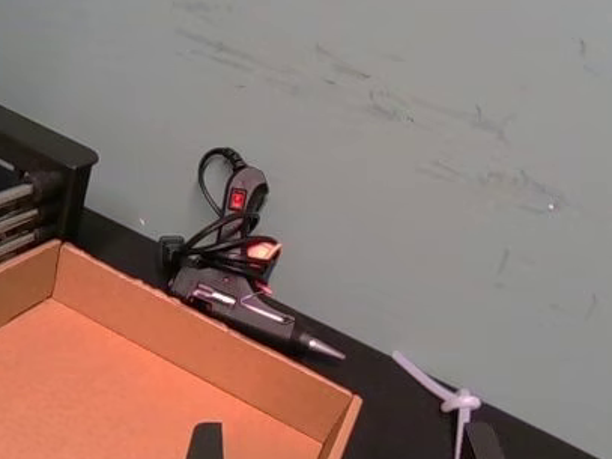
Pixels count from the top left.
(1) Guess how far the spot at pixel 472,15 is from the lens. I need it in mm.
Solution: About 346 millimeters from the camera.
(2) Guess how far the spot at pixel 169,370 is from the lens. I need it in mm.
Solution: About 344 millimeters from the camera.
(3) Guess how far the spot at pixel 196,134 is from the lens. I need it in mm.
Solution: About 429 millimeters from the camera.
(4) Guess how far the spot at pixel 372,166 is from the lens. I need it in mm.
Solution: About 393 millimeters from the camera.
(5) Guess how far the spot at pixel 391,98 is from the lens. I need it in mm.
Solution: About 376 millimeters from the camera.
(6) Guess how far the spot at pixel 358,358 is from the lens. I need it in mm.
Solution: About 419 millimeters from the camera.
